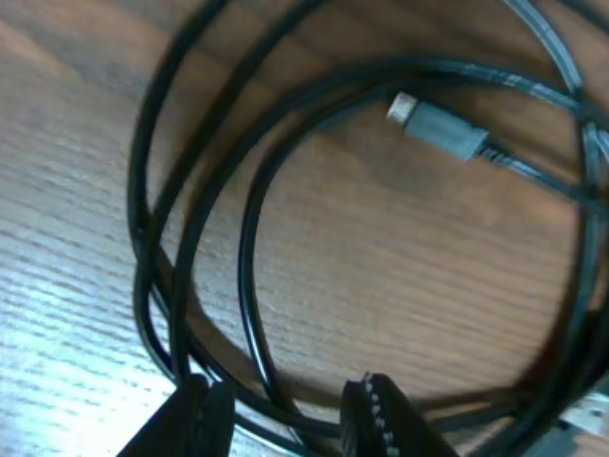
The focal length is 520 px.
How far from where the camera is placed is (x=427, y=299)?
0.163m

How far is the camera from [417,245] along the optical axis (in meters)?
0.159

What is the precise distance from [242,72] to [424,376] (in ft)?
0.357

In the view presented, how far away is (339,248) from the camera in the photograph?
154mm

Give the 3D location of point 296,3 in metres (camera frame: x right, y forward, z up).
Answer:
(-0.002, 0.136, 0.059)

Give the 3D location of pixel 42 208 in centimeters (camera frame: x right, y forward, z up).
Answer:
(-6.9, 13.5, 0.5)

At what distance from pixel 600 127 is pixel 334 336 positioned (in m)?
0.101

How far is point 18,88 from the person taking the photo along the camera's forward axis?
0.420 feet

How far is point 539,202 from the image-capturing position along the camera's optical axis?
16.4 centimetres

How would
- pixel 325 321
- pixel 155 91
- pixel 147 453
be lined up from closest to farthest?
1. pixel 147 453
2. pixel 155 91
3. pixel 325 321

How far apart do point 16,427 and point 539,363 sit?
164 millimetres

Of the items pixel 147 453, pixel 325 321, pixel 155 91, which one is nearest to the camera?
pixel 147 453

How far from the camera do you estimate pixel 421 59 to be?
14.4 cm

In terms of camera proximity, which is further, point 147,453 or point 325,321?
point 325,321

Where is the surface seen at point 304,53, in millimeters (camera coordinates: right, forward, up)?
(0, 140, 48)

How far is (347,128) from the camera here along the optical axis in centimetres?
14.7

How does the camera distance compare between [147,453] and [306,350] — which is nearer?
[147,453]

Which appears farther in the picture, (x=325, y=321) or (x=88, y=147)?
(x=325, y=321)

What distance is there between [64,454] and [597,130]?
0.186 meters

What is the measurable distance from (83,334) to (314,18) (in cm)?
10.8

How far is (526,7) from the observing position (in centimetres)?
14.7

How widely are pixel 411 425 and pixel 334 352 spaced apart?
8.8 cm

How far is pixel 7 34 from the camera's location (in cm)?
12.5
